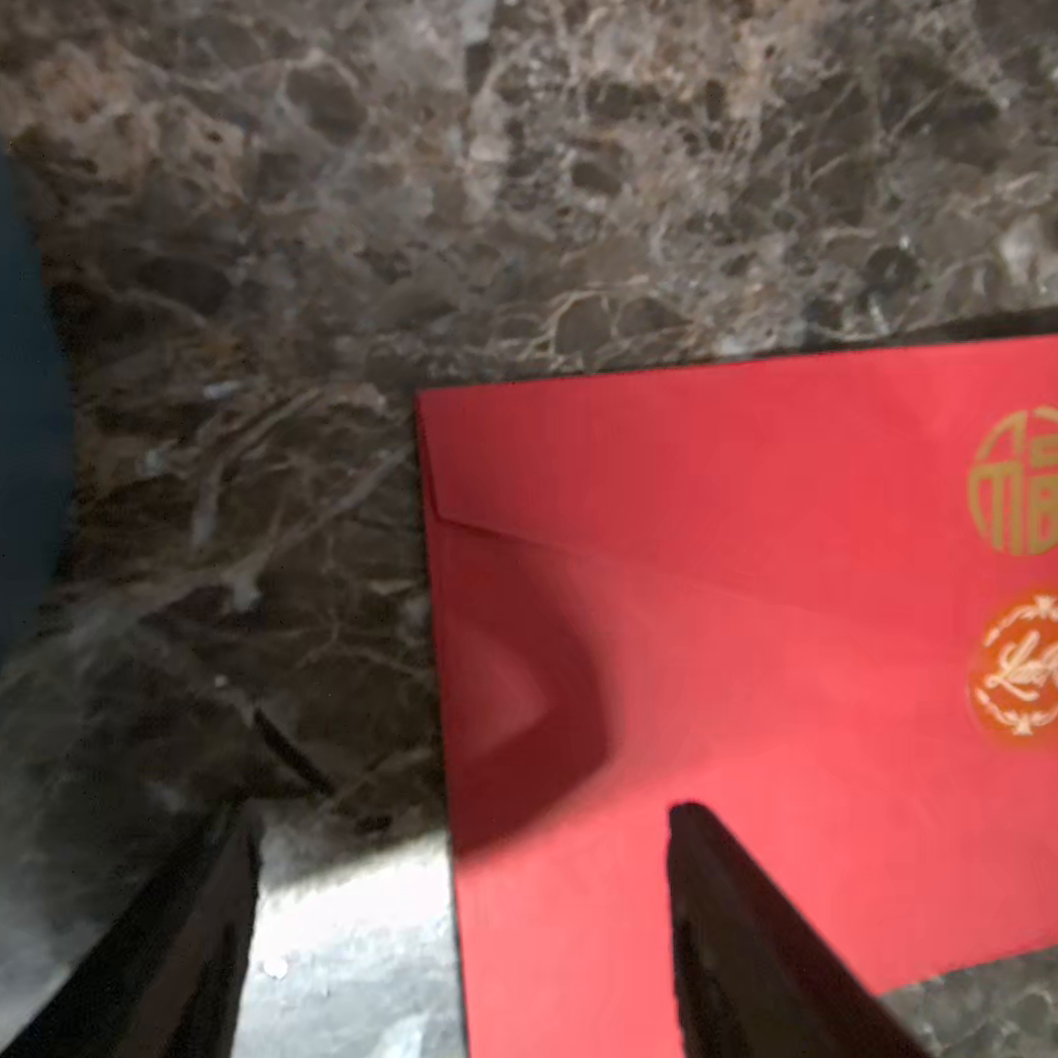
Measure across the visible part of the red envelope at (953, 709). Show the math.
Real span ≈ 11.0 cm
Endpoints: (922, 348), (976, 962)
Apparent span = √((976 - 922)² + (962 - 348)²) = 616 px
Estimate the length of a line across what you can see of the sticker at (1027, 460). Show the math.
Real span ≈ 2.5 cm
Endpoints: (1025, 410), (1031, 553)
Apparent span = √((1031 - 1025)² + (553 - 410)²) = 143 px
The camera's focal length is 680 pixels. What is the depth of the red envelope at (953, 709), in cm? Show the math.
Distance from the camera = focal length · real span / apparent span = 680 · 11.0 / 616 = 12.1 cm
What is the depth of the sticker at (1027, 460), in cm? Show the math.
Distance from the camera = focal length · real span / apparent span = 680 · 2.5 / 143 = 11.9 cm
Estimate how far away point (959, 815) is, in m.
0.125
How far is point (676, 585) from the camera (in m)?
0.108
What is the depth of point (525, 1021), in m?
0.108
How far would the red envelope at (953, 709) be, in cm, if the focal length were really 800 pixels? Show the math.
Distance from the camera = focal length · real span / apparent span = 800 · 11.0 / 616 = 14.3 cm
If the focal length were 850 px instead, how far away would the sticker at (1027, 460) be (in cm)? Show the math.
Distance from the camera = focal length · real span / apparent span = 850 · 2.5 / 143 = 14.9 cm
